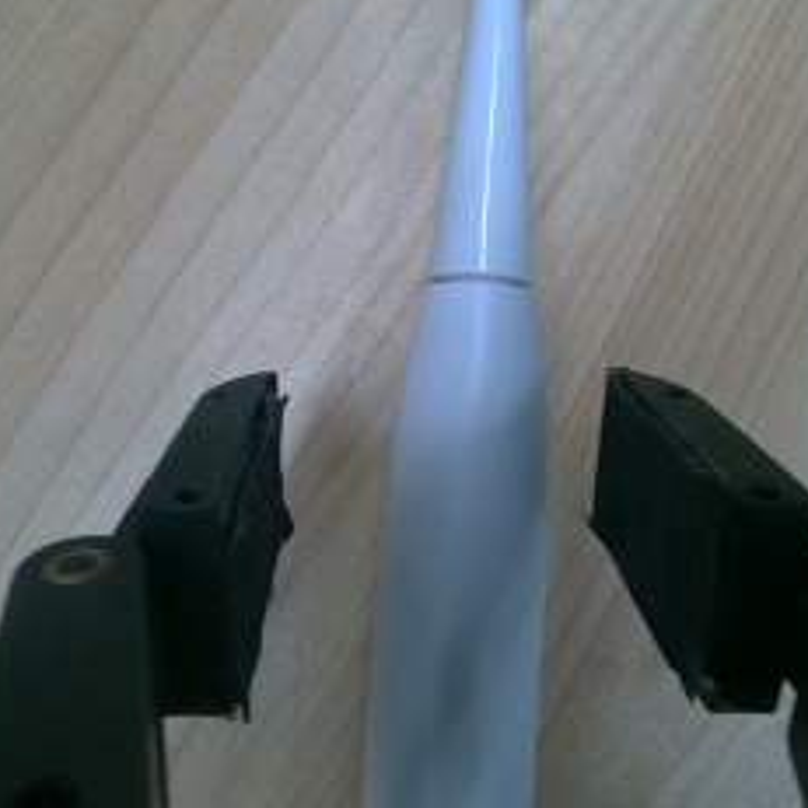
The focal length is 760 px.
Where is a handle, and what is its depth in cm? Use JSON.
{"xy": [463, 494], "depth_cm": 9.5}
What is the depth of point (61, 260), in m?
0.13
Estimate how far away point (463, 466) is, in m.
0.10
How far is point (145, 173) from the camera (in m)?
0.13
